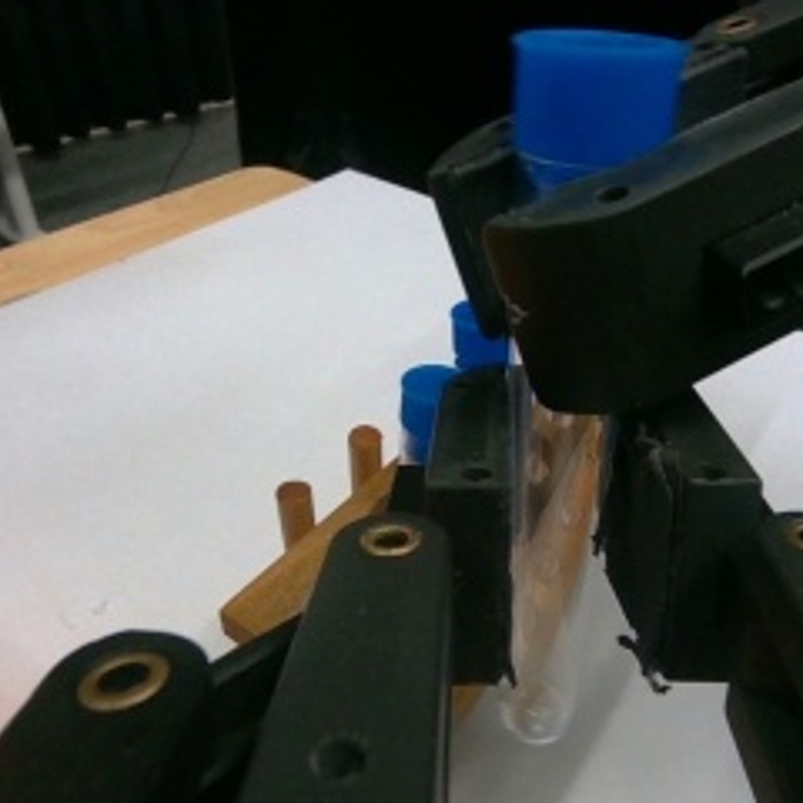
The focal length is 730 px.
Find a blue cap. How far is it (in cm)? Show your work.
Position in the image: (597, 75)
Endpoints: (516, 110), (674, 110)
Apparent span = 674 − 516 = 158 px
True span ≈ 1.4 cm
Depth = focal length × true span / apparent span = 730 × 1.4 / 158 = 6.5 cm
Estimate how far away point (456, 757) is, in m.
0.219
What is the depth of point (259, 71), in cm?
136.9
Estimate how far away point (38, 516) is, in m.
0.274
